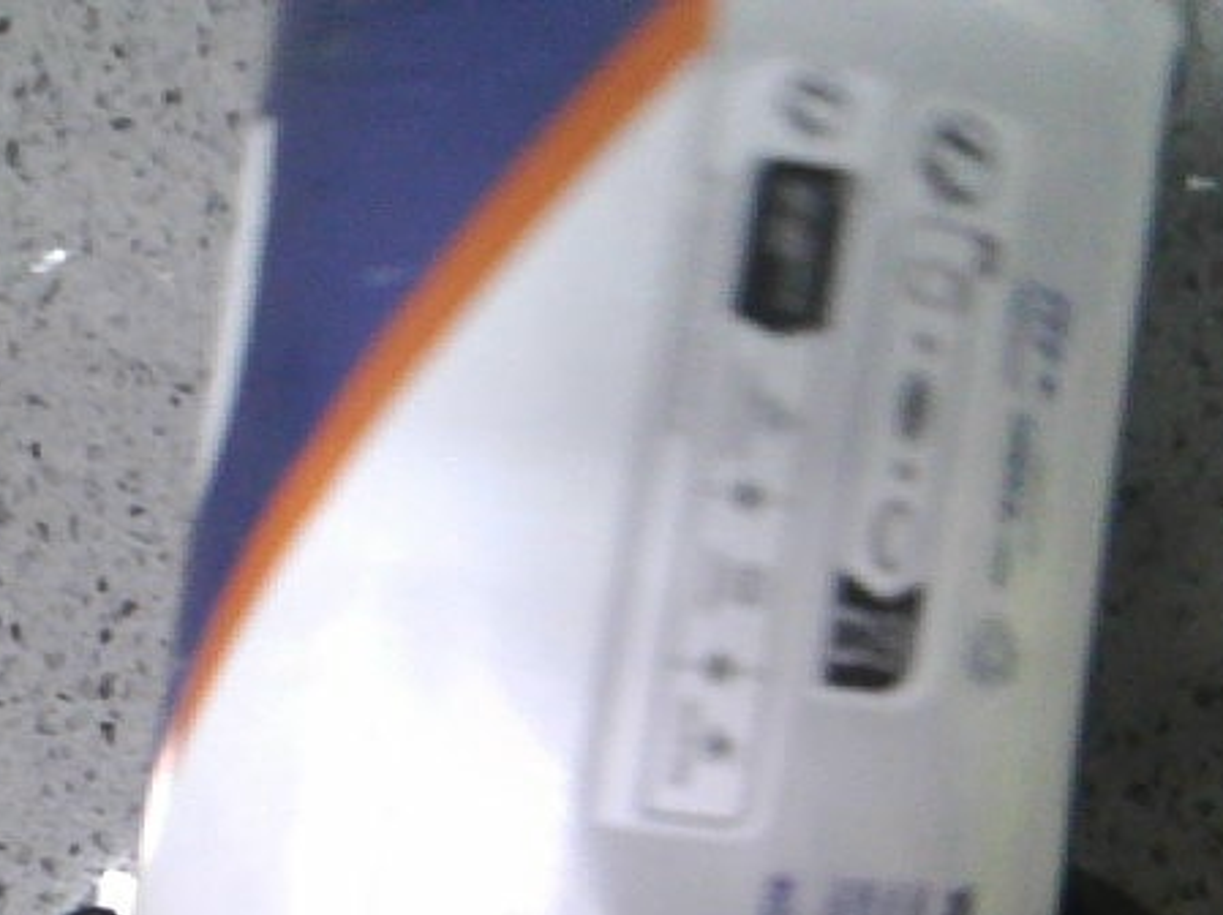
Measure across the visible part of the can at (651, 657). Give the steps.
True size ≈ 5.7 cm
Endpoints: (185, 597), (1077, 712)
Apparent size = √((1077 − 185)² + (712 − 597)²) = 899 px
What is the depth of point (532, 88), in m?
0.07
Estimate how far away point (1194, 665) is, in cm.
14.0
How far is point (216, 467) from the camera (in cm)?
8.4
